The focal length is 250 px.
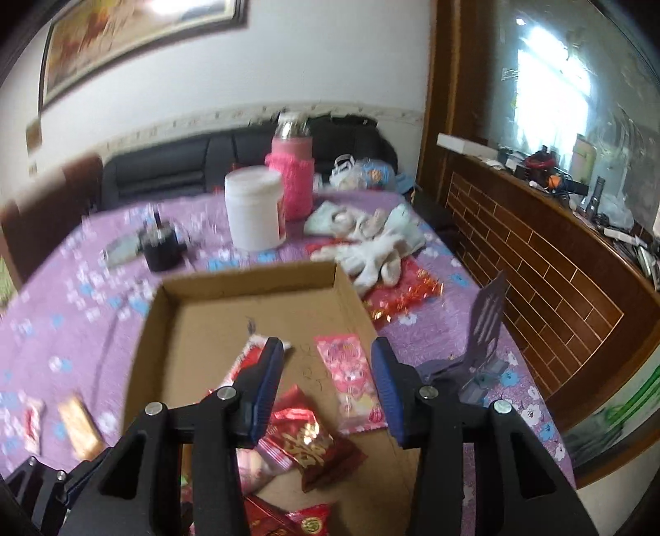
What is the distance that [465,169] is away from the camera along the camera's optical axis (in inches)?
36.45

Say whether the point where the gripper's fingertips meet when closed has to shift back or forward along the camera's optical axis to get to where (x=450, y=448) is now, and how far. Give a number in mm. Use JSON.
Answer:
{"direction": "back", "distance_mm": 80}

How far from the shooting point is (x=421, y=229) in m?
0.425

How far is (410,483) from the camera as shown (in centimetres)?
13.1

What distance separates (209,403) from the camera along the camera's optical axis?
0.230 ft

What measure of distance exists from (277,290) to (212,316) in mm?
79

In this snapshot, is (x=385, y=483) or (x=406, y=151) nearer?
(x=385, y=483)

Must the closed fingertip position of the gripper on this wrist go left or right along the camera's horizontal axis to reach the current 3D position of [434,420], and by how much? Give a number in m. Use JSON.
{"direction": "right", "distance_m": 0.030}

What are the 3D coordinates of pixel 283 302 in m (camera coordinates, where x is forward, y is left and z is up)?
(0.274, 0.049, -0.027)

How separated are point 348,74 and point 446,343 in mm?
1625

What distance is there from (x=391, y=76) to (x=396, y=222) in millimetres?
1526

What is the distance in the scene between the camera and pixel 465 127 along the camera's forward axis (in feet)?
3.207

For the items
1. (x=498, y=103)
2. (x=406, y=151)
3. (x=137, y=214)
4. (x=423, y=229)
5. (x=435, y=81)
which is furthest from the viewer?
(x=406, y=151)

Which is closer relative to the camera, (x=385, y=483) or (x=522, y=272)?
(x=385, y=483)

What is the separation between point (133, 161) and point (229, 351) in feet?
5.160

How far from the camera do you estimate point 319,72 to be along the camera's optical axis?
45.76 inches

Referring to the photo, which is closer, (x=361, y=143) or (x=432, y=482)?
(x=432, y=482)

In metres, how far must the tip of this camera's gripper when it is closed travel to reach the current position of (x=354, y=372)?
0.078

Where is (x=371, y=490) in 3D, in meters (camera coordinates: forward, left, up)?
(0.131, -0.031, -0.152)

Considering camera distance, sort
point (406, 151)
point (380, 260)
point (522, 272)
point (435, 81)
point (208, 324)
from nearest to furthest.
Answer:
point (208, 324) → point (380, 260) → point (522, 272) → point (435, 81) → point (406, 151)

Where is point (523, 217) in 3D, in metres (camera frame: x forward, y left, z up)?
(0.631, -0.638, 0.195)

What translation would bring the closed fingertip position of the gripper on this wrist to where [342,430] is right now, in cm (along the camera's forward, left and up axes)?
(3.1, -0.9, -7.5)

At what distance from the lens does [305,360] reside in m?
0.219

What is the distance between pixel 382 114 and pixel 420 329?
1591 millimetres

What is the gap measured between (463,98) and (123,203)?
195.3 centimetres

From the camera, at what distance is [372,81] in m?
1.226

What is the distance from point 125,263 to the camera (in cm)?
33.3
